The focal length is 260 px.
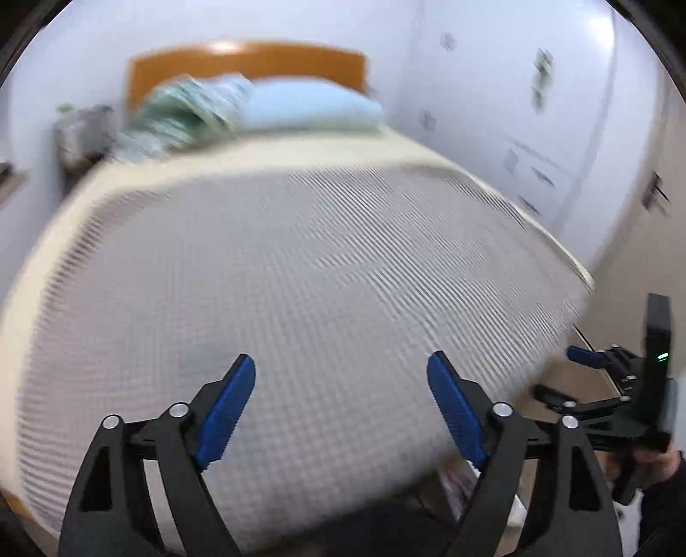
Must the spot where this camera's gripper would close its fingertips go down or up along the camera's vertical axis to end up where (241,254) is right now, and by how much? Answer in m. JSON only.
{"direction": "up", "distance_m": 0.089}

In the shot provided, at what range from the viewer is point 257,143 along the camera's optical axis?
3.023 ft

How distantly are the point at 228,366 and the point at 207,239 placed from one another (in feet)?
0.84

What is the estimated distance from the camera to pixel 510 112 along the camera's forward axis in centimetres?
108.9

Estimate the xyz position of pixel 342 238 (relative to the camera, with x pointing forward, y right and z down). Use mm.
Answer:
(484, 5, -92)

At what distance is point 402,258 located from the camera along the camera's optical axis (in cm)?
47.2

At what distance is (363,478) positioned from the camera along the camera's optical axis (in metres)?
0.21

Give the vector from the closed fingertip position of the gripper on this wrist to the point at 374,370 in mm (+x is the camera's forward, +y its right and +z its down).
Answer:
(160, 39, 59)

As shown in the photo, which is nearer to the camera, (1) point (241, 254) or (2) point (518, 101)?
(1) point (241, 254)

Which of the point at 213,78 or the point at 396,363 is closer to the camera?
the point at 396,363

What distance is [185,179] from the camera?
595 millimetres

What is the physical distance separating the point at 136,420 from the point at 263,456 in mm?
142

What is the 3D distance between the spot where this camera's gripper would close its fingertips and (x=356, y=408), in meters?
0.15

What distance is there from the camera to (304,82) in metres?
1.11

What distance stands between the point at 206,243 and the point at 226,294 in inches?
5.31

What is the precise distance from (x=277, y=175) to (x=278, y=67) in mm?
1356

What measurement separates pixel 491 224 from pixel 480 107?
4.159 ft

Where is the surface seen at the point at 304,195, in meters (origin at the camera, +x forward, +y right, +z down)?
(0.602, -0.086, -0.223)

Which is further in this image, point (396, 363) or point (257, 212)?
point (257, 212)

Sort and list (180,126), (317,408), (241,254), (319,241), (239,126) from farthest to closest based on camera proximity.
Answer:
(239,126), (180,126), (319,241), (241,254), (317,408)

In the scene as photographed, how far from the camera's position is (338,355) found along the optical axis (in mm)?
298

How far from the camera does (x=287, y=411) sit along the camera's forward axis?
23.9 cm

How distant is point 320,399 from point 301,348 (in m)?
0.07

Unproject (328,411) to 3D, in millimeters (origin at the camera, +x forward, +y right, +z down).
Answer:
(248, -12, 124)

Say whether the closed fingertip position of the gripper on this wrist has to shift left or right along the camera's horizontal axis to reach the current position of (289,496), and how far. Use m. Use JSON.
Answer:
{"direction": "left", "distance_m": 0.046}

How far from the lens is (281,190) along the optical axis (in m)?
0.60

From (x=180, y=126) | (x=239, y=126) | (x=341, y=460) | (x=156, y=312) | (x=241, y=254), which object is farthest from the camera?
(x=239, y=126)
